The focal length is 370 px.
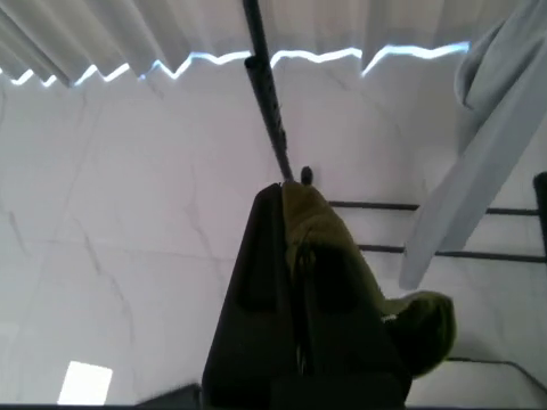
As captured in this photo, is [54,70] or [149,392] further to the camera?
[54,70]

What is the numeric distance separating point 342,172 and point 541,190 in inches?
23.15

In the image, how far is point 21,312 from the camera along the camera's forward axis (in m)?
1.261

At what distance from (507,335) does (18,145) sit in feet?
6.314

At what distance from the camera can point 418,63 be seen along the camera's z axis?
141.0 centimetres

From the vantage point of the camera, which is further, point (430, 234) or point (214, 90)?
point (214, 90)

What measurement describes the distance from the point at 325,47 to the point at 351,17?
0.531 ft

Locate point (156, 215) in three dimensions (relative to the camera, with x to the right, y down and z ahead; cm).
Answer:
(-42.7, 4.0, 133.3)

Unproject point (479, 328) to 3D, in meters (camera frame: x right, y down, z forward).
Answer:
(0.569, 0.343, 1.059)

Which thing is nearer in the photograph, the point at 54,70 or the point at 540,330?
the point at 540,330

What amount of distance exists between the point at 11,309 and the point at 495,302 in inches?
62.12

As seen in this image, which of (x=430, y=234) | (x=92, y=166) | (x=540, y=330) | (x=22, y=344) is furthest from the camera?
(x=92, y=166)

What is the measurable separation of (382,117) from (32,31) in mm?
1384

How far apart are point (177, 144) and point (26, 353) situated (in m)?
0.905

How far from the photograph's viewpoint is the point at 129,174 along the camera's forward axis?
1.413 metres

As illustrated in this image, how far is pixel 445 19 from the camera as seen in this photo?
1.290 meters

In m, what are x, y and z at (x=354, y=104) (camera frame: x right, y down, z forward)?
(0.297, -0.371, 1.388)

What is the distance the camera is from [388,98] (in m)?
1.377

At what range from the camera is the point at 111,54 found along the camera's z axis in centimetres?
153.6

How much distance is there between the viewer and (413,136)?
1.310 m

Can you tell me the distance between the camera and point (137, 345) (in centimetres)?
116.4

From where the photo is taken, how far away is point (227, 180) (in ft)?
4.412

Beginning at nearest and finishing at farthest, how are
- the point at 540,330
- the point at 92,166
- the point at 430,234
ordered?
the point at 430,234, the point at 540,330, the point at 92,166
